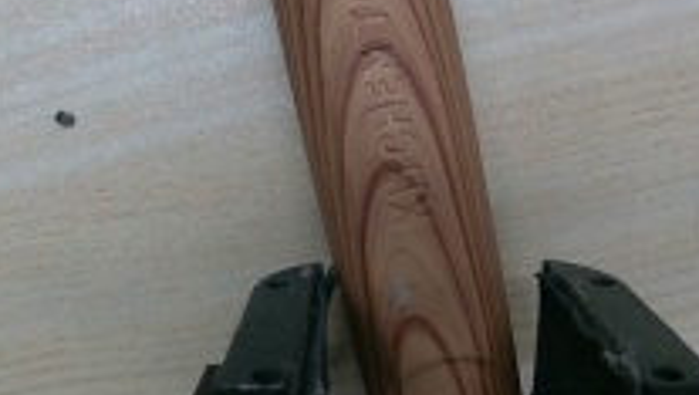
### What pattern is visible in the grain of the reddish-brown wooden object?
The grain forms nested, elongated arches in darker lines along the wood.

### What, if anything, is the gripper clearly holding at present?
Nothing is clearly held.

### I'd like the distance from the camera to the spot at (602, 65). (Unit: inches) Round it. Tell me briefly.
Maybe 4 inches.

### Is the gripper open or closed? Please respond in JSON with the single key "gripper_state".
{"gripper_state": "open"}

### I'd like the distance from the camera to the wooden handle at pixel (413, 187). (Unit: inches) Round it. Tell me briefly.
4 inches or so.

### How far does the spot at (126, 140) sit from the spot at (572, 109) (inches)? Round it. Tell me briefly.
Best guess: 3 inches.

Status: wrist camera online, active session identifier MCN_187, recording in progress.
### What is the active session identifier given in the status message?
The active session identifier is MCN_187.

